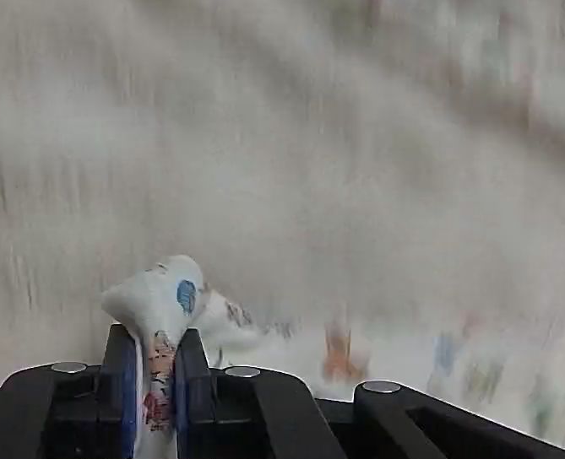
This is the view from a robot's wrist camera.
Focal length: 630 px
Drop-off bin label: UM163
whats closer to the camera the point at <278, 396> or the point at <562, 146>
The point at <278, 396>
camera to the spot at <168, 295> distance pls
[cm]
About 14.1 centimeters
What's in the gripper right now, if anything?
The gripper is pinching a bunched-up piece of white printed fabric.
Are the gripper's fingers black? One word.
Yes
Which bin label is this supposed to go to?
UM163
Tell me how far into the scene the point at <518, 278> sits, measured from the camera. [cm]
About 25.5 centimeters
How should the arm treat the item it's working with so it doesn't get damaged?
Move slowly, avoid snagging or tearing
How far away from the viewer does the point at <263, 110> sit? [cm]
About 24.6 centimeters
